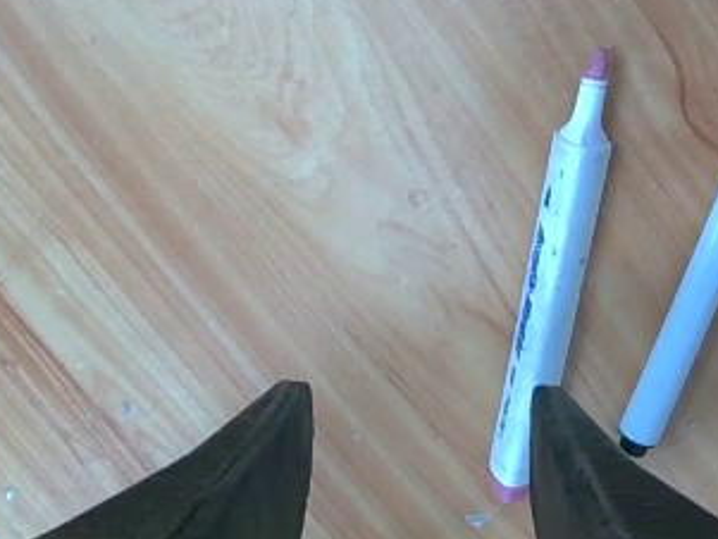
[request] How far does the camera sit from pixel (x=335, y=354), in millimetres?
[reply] It's 241mm away.
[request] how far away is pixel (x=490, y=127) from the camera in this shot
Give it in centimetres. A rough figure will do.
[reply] The depth is 21cm.
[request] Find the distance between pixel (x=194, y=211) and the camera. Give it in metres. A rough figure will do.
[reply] 0.24m, roughly.
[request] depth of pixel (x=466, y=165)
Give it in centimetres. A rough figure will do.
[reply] That's 21cm.
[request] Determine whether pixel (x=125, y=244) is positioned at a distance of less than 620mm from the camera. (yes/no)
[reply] yes
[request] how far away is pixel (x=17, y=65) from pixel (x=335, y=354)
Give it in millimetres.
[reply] Looks like 107mm.
